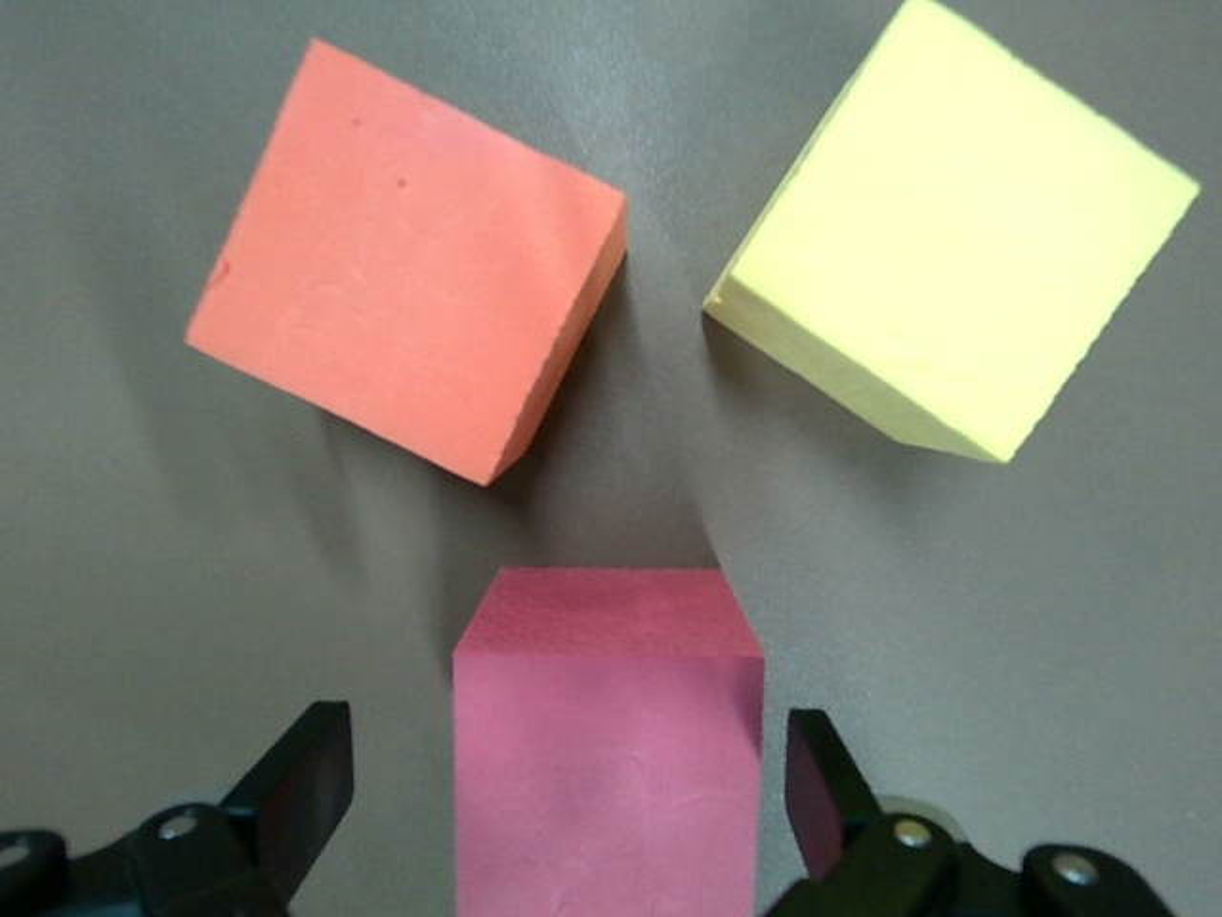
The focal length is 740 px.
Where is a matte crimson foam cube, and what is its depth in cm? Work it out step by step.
Pixel: (413, 276)
Edges: (340, 415), (480, 122)
Apparent size = √((480 − 340)² + (415 − 122)²) = 325 px
Physical size ≈ 5.9 cm
Depth = focal length × physical size / apparent size = 740 × 5.9 / 325 = 13.4 cm
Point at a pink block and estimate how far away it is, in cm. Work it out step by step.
Pixel: (608, 686)
Edges: (457, 743), (758, 743)
Apparent size = 758 − 457 = 301 px
Physical size ≈ 5.9 cm
Depth = focal length × physical size / apparent size = 740 × 5.9 / 301 = 14.5 cm
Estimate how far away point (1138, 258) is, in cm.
13.2
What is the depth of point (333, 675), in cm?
20.5
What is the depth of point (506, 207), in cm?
13.2
